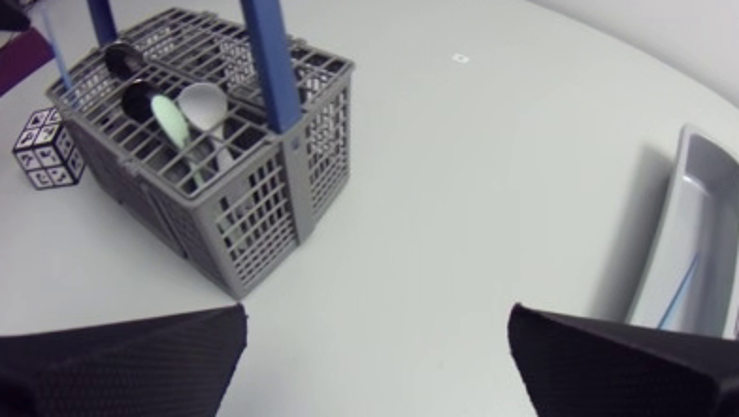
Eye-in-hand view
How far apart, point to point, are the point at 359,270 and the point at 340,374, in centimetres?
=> About 8.1 centimetres apart.
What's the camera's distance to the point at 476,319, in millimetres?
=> Its depth is about 294 millimetres.
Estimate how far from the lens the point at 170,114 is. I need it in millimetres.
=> That's 213 millimetres.
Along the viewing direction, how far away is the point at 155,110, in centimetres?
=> Close to 20.4 centimetres.
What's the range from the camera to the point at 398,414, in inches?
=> Looks like 9.9 inches.
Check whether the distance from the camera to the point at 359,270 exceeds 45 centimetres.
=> No.
